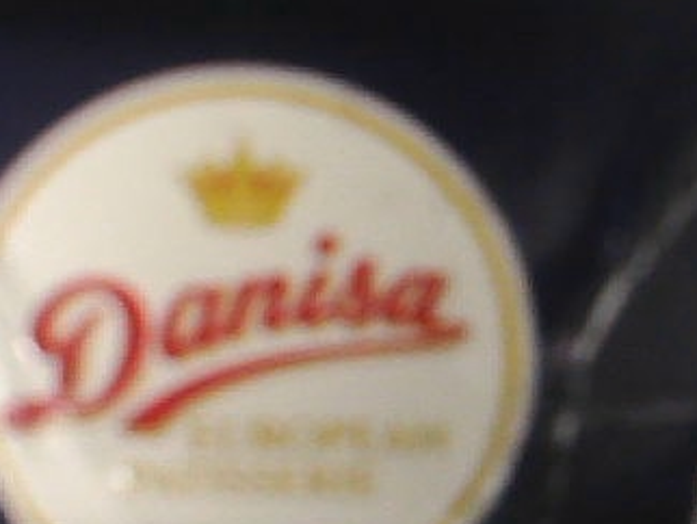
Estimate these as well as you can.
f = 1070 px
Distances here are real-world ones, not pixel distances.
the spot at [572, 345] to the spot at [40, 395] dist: 1.2 in.
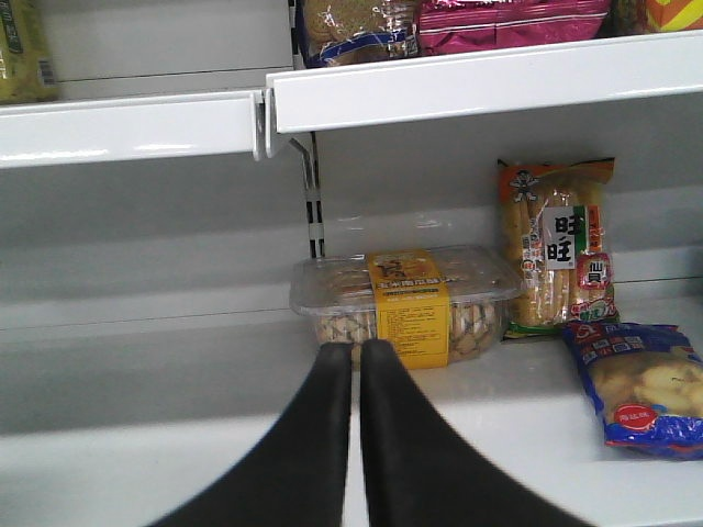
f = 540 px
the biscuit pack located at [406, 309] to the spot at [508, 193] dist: 8.1 in.
